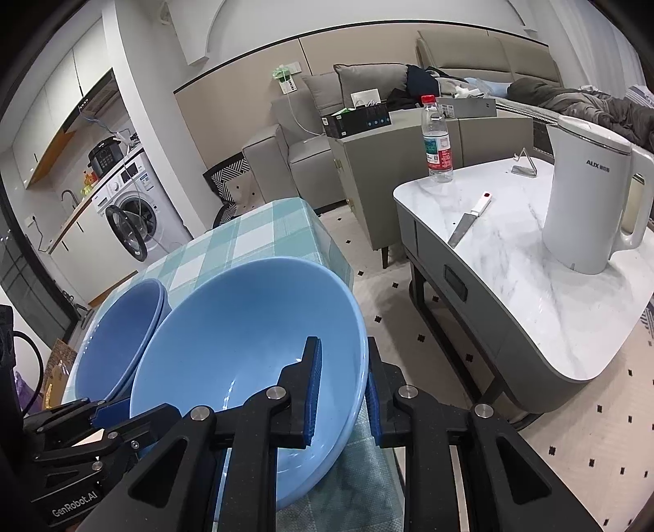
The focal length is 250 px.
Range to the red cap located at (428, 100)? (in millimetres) 429 mm.
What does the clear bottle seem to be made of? Clear plastic
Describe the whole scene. A black gripper reaches toward blue bowls on a table with a checked cloth in a small apartment. To the right, a marble-look table holds a kettle, a knife and a bottle. A grey armchair and a bed are behind it, and a washing machine sits under a counter on the left.
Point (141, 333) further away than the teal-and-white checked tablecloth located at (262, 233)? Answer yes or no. No.
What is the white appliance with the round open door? A washing machine
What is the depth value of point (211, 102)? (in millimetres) 1346 mm.
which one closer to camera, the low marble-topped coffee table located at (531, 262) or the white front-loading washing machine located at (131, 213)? The low marble-topped coffee table.
